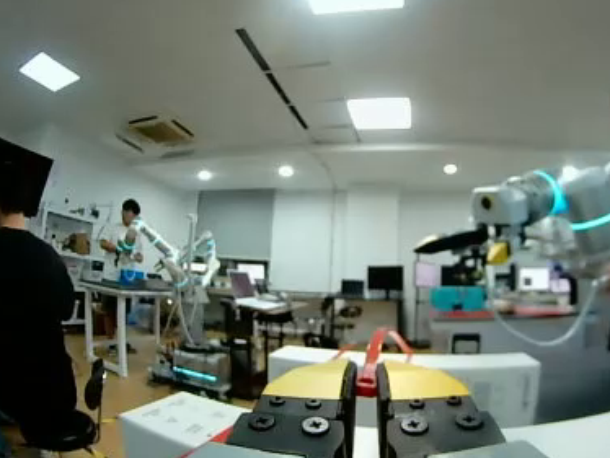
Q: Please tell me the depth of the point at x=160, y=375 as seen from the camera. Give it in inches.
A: It's roughly 98 inches from the lens.
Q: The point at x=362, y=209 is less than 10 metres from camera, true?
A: Yep
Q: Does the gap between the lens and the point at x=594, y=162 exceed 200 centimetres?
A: Yep
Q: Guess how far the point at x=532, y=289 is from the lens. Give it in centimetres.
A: I'd estimate 444 centimetres.
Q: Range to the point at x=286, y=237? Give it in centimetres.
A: It's roughly 552 centimetres from the lens.
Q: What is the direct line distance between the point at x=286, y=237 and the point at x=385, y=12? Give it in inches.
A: Estimated: 158 inches.
